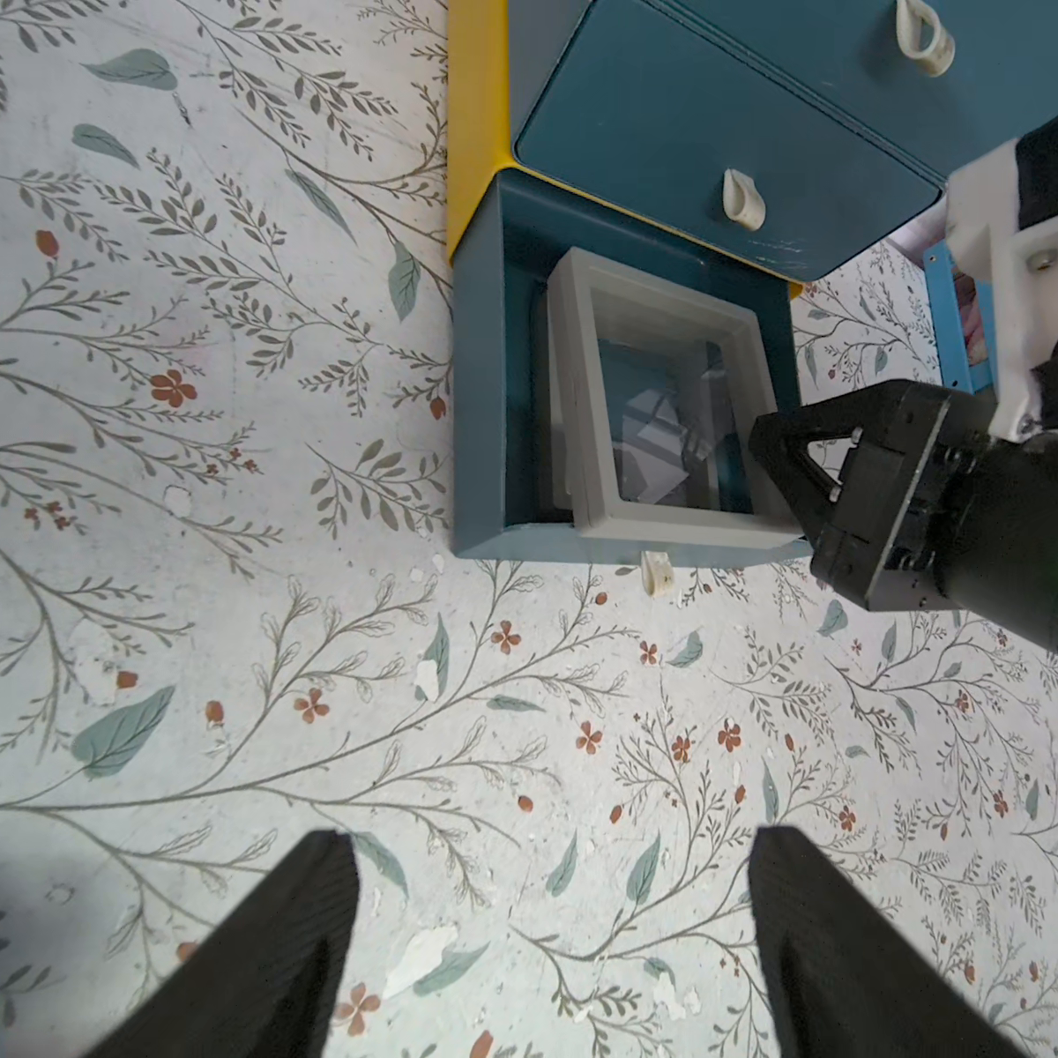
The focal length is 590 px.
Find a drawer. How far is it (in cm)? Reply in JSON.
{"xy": [652, 112], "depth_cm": 21.6}
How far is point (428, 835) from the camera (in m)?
0.239
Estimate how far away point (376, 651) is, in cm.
24.4
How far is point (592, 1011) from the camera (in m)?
0.255
